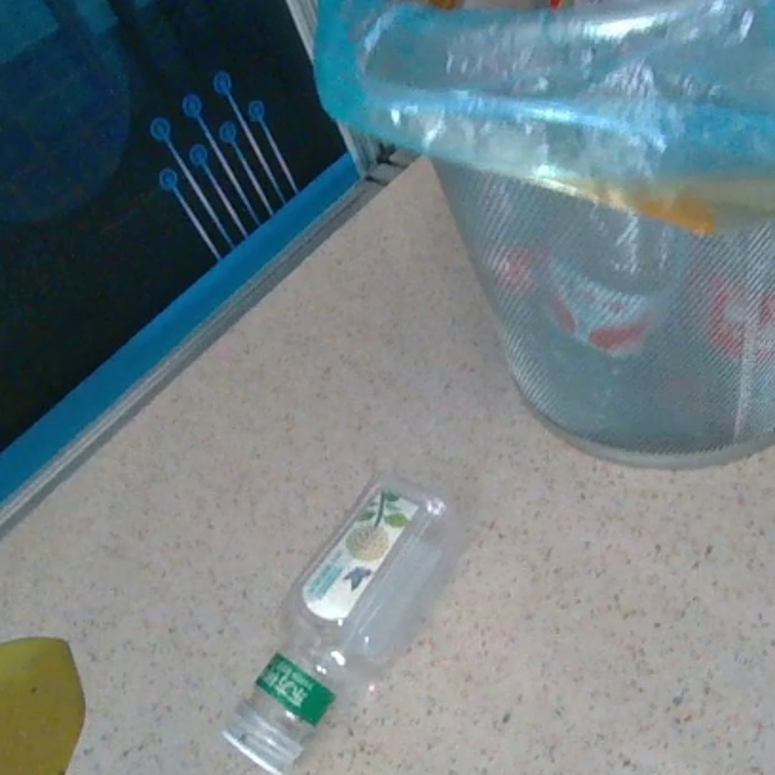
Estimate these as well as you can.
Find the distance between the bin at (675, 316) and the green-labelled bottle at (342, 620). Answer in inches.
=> Roughly 8.7 inches in a straight line.
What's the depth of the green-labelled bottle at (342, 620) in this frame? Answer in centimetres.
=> 37.7 centimetres, roughly.
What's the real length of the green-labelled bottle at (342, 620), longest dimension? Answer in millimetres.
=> 161 millimetres, roughly.
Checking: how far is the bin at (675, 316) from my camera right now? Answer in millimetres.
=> 339 millimetres, roughly.
